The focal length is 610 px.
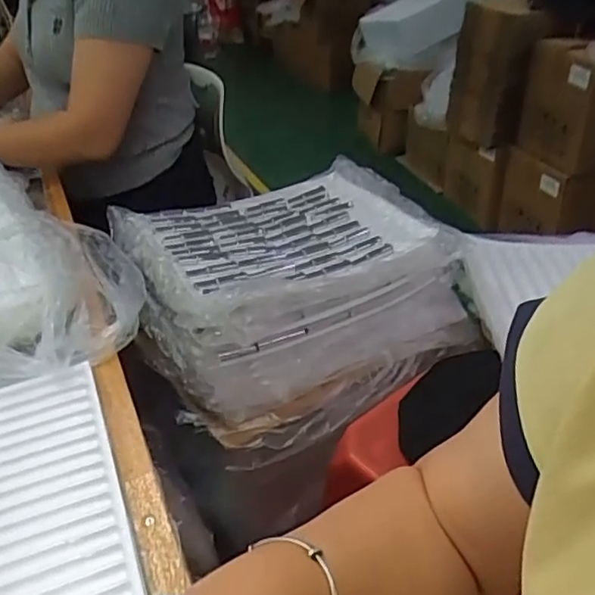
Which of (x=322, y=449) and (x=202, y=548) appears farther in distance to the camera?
(x=322, y=449)

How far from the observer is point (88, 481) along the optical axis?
0.507m

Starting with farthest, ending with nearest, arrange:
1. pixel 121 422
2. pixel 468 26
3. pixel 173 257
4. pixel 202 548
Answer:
1. pixel 468 26
2. pixel 173 257
3. pixel 202 548
4. pixel 121 422

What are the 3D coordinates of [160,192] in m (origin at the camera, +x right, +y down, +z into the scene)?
(-0.243, -0.186, 1.075)

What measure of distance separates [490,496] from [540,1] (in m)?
1.892

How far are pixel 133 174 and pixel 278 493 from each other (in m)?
0.601

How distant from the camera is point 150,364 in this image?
94.3 centimetres

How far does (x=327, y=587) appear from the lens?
0.285 meters

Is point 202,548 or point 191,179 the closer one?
point 202,548

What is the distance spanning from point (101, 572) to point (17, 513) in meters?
0.096

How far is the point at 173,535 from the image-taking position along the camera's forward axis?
1.497 ft

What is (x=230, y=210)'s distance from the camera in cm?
105.7

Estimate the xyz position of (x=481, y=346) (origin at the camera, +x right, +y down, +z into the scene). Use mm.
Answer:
(314, 83, 1031)

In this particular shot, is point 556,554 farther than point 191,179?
No

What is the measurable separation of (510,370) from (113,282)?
1.744 feet

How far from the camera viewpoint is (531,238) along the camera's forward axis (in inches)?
45.23

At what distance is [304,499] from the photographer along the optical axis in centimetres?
98.3

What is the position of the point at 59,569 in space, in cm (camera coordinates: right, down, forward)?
(-17.3, 19.8, 43.9)

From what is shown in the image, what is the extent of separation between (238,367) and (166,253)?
19.7 cm

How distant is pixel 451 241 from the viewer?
95.8 cm

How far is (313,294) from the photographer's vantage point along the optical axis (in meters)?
0.862

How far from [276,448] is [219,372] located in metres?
0.130

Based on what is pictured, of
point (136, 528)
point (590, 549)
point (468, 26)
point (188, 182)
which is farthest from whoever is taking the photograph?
point (468, 26)
